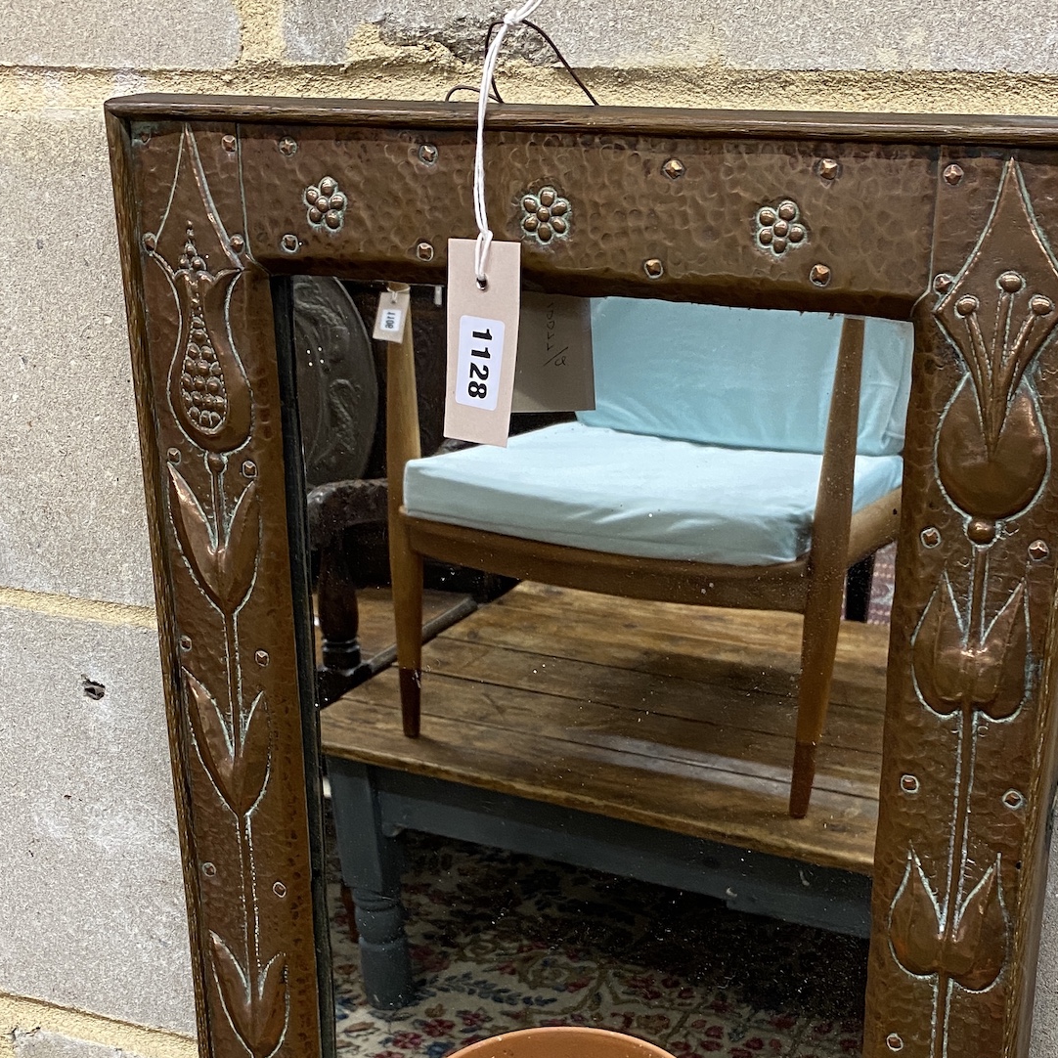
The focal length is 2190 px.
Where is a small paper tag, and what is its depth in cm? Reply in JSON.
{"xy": [481, 341], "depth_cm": 90.4}
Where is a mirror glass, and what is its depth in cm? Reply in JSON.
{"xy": [606, 730], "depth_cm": 96.5}
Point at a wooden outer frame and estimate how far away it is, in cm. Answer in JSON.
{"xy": [954, 658], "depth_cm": 86.6}
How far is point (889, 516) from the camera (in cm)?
86.8
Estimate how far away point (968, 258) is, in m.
0.82
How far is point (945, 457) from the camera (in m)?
0.84
